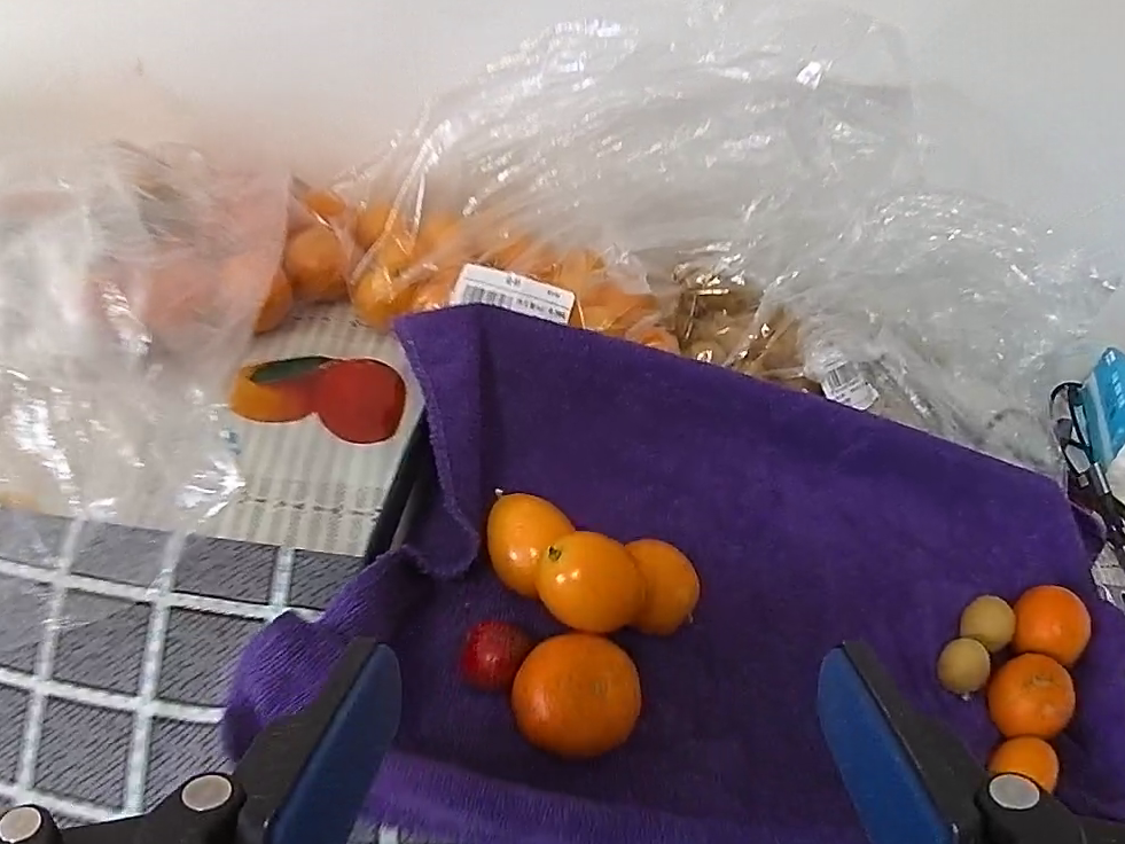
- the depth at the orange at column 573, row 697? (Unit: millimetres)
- Looks like 198 mm.
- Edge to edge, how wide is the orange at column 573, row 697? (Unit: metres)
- It's about 0.039 m across.
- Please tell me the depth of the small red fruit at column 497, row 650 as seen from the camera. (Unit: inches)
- Maybe 8.4 in.
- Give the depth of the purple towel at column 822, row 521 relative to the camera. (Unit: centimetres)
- Roughly 31.7 cm.
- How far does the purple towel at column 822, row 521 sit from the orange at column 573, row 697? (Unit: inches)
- ~6.6 in
